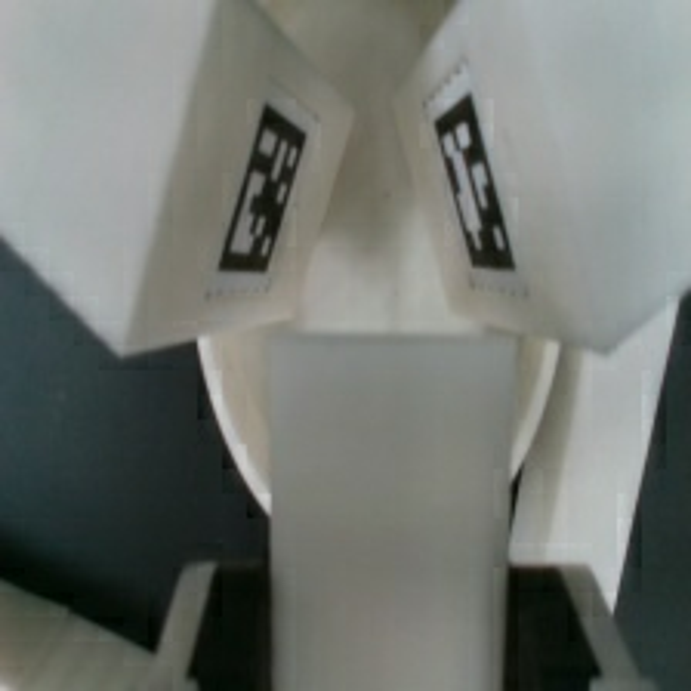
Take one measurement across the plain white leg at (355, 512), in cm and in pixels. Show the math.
Actual size ≈ 3.6 cm
Edges: (273, 512), (507, 512)
Size in pixels = 507 − 273 = 234 px
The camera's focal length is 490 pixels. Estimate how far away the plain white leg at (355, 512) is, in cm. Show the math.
Depth = focal length × actual size / size in pixels = 490 × 3.6 / 234 = 7.5 cm
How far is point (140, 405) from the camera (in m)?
0.174
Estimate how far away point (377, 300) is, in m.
0.154
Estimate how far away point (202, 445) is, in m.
0.173
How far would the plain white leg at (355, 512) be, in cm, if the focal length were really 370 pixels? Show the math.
Depth = focal length × actual size / size in pixels = 370 × 3.6 / 234 = 5.7 cm
